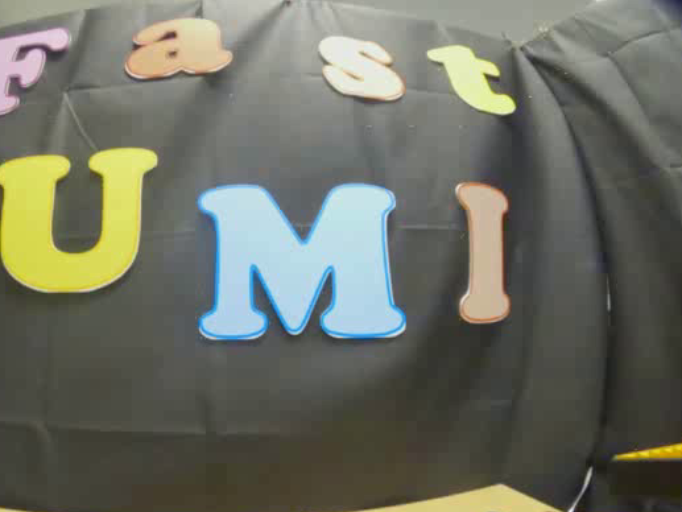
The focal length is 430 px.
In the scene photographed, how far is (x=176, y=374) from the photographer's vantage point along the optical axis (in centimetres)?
63.4

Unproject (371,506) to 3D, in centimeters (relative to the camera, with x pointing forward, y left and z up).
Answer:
(70.3, -10.3, -53.3)

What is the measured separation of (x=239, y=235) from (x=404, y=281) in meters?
0.318

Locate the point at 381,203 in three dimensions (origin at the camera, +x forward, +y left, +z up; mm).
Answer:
(822, -84, 115)

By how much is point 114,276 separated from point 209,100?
17.11 inches

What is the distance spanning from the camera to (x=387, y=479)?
72.0cm

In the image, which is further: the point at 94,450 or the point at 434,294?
the point at 434,294

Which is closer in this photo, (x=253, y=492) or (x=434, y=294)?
(x=253, y=492)

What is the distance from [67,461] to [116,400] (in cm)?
16.5

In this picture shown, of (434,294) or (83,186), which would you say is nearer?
(83,186)

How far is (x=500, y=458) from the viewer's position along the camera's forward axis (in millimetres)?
787

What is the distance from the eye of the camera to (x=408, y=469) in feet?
2.418

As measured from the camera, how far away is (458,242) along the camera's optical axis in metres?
0.865

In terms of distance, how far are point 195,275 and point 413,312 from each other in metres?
0.406

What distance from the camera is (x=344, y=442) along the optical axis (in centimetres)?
70.6

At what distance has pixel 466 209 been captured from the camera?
0.881 meters

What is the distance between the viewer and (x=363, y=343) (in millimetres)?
752

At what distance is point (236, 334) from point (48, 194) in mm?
451

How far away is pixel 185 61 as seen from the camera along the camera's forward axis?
76.6 cm

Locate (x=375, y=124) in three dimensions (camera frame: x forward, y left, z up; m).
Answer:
(0.874, -0.093, 0.316)

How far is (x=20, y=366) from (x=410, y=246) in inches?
30.18
